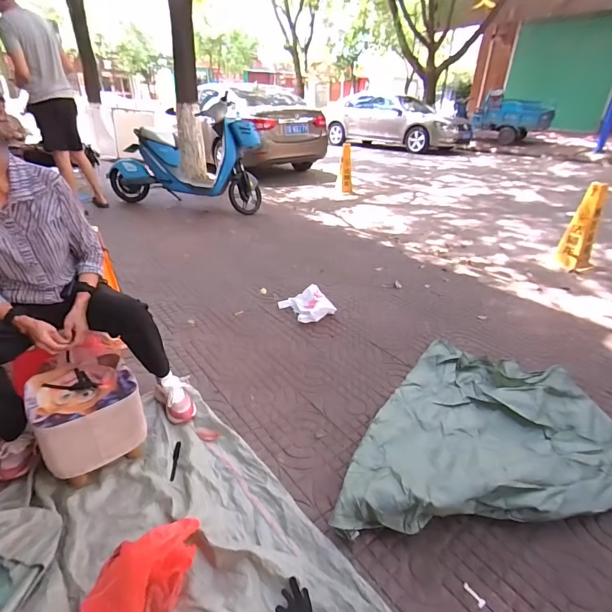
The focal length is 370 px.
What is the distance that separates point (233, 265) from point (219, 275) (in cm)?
16.1

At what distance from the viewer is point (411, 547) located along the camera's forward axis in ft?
2.987

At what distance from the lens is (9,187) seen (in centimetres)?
100.1

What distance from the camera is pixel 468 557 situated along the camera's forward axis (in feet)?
2.932

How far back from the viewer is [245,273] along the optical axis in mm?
2220

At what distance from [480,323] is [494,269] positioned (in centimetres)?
98.5

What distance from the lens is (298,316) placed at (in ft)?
5.716

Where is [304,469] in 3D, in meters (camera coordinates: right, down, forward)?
(-0.006, 0.481, 1.086)

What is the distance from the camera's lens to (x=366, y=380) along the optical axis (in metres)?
1.417

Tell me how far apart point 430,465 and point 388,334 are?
758 mm

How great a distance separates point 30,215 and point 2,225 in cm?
7.0

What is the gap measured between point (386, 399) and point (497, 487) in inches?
18.70

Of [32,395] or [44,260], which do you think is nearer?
[32,395]

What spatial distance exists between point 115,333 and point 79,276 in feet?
0.750

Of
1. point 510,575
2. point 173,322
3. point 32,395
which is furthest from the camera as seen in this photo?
point 173,322

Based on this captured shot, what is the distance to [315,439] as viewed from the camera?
1178mm

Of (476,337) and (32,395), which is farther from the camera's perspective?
(476,337)

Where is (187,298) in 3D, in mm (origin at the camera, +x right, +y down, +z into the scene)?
(-635, -42, 1974)

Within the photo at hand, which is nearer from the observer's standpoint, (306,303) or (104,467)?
(104,467)

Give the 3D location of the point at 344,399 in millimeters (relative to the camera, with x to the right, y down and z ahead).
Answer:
(138, 339, 1333)

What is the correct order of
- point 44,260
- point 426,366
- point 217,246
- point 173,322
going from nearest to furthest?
1. point 44,260
2. point 426,366
3. point 173,322
4. point 217,246

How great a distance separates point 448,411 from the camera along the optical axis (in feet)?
4.282

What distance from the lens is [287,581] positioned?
80.2 cm
